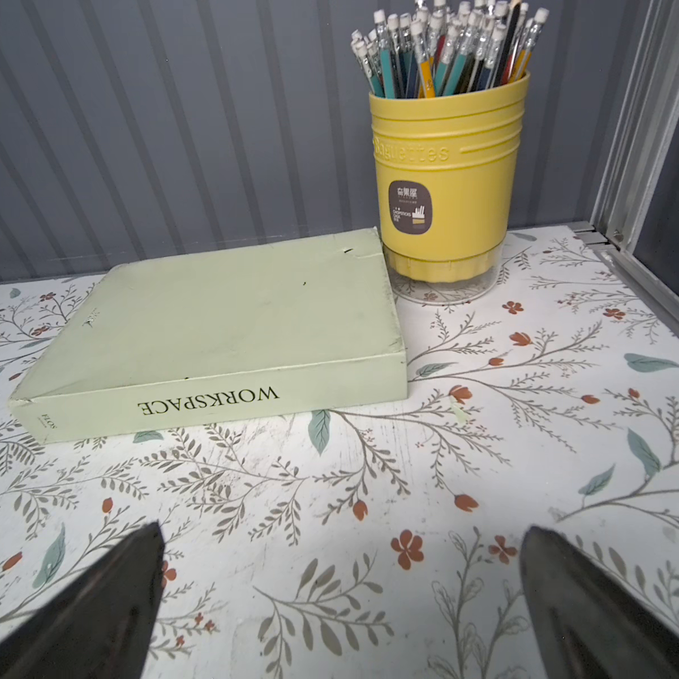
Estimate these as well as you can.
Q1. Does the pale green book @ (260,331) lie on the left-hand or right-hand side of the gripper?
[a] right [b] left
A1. b

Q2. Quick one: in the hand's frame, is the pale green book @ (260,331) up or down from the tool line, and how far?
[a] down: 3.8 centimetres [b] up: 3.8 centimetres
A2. a

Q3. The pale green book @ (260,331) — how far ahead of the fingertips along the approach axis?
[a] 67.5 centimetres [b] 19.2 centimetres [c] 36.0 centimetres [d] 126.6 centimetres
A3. b

